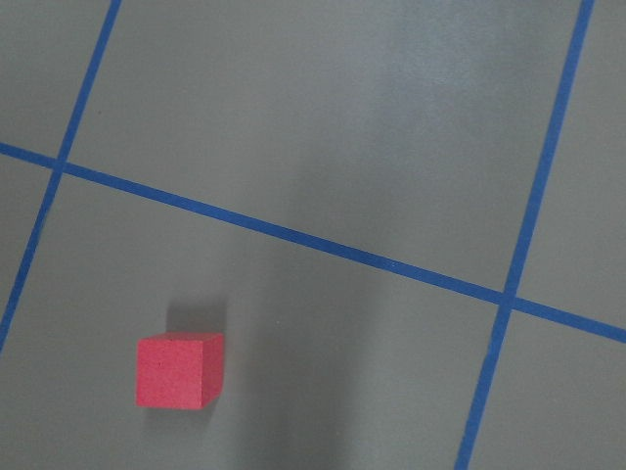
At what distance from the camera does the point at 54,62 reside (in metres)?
0.419

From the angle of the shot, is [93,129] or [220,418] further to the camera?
[93,129]

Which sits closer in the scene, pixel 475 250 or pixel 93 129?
pixel 475 250

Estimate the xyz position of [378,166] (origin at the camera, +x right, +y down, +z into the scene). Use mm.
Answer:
(54, -56, 380)

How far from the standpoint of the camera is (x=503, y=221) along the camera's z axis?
0.366 m

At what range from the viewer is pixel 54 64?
0.418m

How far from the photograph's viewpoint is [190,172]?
0.396m

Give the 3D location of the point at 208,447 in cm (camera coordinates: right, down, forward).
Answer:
(-8.7, 17.9, 37.5)

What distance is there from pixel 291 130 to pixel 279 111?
2.1 cm

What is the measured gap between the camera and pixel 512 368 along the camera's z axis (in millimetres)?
356

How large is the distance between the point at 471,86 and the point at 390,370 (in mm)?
244

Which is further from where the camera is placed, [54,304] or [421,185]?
[54,304]

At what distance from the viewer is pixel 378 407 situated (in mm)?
364

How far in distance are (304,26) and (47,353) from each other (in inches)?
14.40

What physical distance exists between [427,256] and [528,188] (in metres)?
0.098

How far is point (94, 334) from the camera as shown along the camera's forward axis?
1.290 ft

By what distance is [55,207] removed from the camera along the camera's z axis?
40.7 centimetres

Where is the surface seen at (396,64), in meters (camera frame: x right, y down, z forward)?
(0.071, -0.144, 0.385)

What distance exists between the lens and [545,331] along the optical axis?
35.6 cm

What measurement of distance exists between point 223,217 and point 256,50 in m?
0.151

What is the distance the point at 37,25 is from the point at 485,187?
1.425 feet
